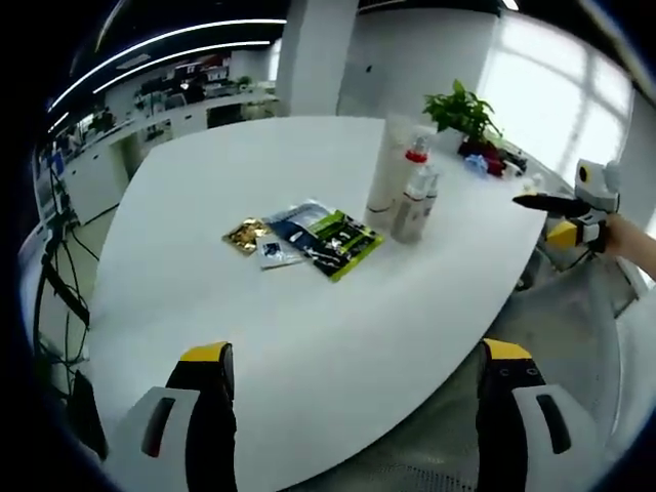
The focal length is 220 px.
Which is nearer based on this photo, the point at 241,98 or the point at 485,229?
the point at 485,229

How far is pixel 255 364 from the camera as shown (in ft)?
0.589

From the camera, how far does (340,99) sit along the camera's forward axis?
2920mm

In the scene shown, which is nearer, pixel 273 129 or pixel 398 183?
pixel 398 183

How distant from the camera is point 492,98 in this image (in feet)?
4.810

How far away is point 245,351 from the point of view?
0.612 feet

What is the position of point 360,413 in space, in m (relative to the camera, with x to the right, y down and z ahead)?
(0.010, 0.151, 0.163)

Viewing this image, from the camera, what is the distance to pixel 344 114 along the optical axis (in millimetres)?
3029

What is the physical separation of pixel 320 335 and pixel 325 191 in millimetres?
294

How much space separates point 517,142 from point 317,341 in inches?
97.46

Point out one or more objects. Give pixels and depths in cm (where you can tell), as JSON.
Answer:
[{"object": "white round table", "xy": [308, 338], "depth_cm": 21.2}, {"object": "tall white tube", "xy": [385, 169], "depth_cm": 28.8}, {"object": "potted green plant", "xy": [461, 108], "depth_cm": 77.2}, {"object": "red collar", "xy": [415, 157], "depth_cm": 29.8}, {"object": "grey chair", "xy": [574, 297]}]

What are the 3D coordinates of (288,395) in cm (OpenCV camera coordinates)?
(-5.7, 13.3, 16.6)

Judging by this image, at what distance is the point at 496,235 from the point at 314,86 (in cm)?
280.7

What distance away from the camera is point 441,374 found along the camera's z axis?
0.198 metres

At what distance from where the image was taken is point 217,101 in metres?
1.696

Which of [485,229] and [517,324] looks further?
[485,229]

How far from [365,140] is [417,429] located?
0.837m

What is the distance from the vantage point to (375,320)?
0.789 ft
